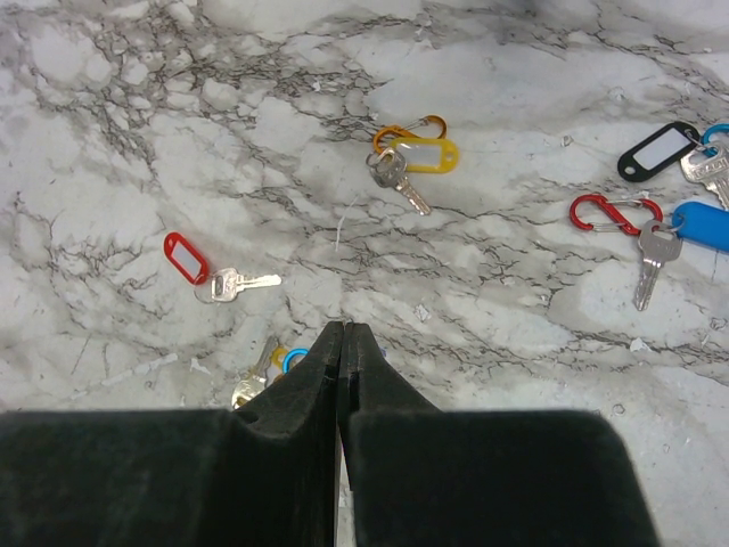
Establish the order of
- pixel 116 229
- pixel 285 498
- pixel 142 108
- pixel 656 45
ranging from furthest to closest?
pixel 142 108 > pixel 116 229 > pixel 656 45 > pixel 285 498

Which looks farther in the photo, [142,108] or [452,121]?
[142,108]

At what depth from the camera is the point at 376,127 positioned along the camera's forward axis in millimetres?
322

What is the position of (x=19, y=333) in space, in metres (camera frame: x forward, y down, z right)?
(0.349, 0.045, -0.273)

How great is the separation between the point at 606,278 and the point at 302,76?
26.1 centimetres

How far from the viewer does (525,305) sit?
0.883 feet

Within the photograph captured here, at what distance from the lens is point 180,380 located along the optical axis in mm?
308

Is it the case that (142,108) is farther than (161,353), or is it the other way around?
(142,108)

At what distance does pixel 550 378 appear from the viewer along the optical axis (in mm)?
256

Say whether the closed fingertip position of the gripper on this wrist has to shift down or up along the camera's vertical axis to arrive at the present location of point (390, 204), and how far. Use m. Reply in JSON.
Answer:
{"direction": "up", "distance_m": 0.066}

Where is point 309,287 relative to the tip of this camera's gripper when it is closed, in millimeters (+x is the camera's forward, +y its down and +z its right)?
(154, -10, -32)

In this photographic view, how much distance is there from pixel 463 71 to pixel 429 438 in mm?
331

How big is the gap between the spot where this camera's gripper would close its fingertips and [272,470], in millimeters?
104

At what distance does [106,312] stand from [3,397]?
10.3 cm

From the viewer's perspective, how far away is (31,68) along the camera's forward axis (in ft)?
1.381

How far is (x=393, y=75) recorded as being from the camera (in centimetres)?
32.9

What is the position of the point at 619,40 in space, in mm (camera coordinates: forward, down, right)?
(296, -157, 169)

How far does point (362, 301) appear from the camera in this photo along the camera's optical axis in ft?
0.960

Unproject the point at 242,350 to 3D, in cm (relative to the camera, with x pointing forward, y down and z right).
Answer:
(30.3, 5.1, -8.4)

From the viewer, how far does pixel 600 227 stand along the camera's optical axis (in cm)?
26.8

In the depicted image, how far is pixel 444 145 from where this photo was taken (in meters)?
0.298

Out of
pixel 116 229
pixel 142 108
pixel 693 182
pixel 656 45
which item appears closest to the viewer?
pixel 693 182

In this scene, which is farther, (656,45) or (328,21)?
(328,21)

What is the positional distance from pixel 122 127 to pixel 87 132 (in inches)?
1.42

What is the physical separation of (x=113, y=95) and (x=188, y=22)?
0.301 feet

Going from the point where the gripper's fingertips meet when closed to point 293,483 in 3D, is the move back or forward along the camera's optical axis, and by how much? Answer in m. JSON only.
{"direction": "back", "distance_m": 0.097}

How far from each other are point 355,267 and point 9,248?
30.2cm
